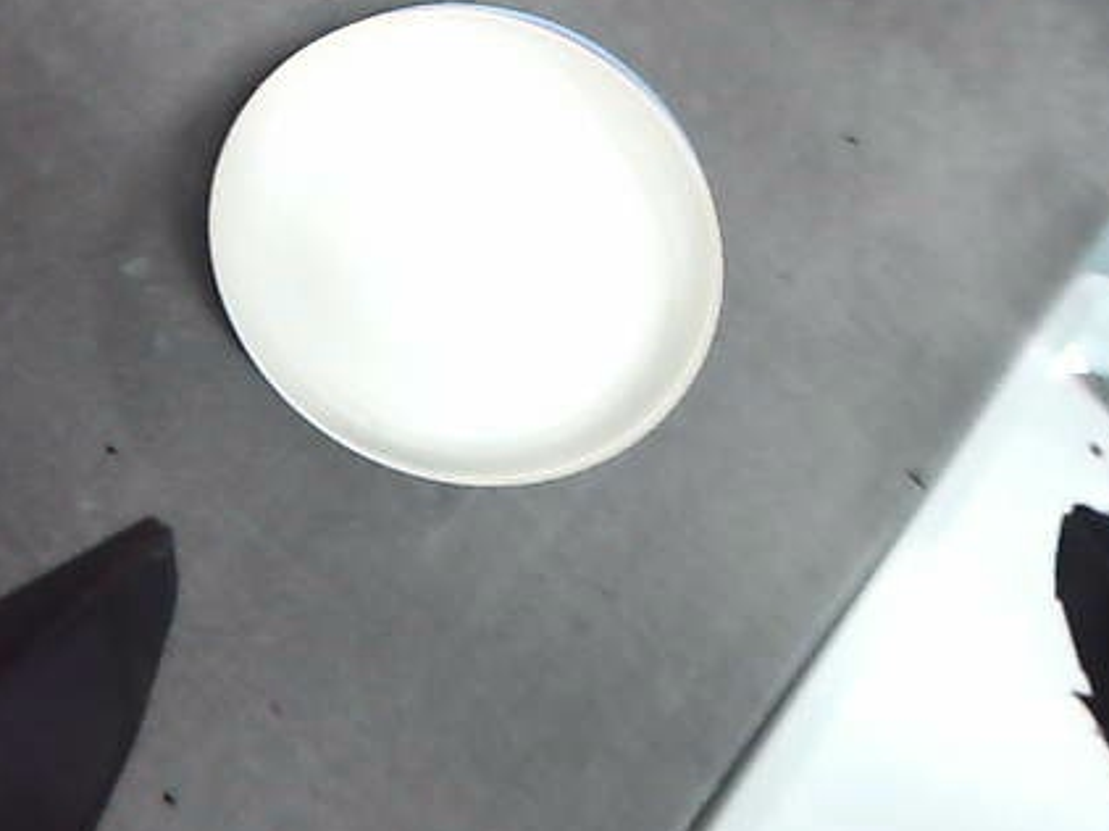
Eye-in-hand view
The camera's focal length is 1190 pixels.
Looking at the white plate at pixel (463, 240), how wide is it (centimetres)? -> Probably around 20.6 cm.
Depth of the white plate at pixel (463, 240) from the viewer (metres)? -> 0.494 m or so.
